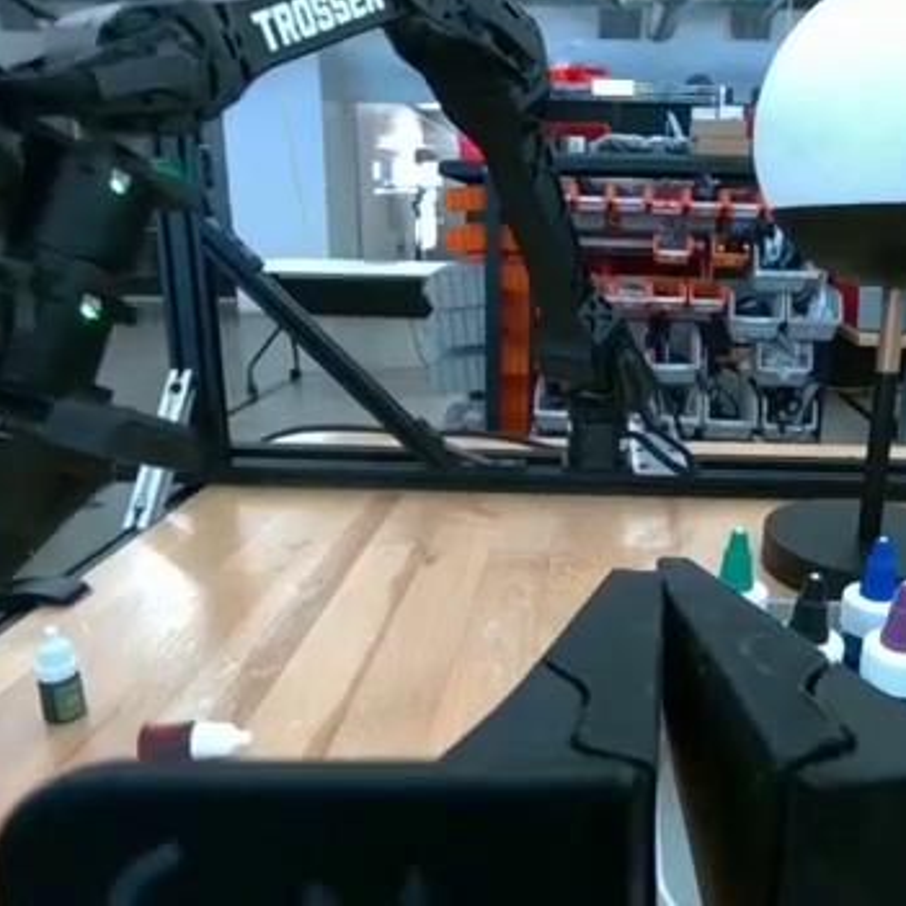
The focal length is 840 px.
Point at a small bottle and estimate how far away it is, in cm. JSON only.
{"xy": [58, 656], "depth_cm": 40.4}
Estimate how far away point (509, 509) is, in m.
0.705
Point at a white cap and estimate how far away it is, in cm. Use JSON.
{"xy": [218, 736], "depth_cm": 38.5}
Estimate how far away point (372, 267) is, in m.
3.951
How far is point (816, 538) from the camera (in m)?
0.593
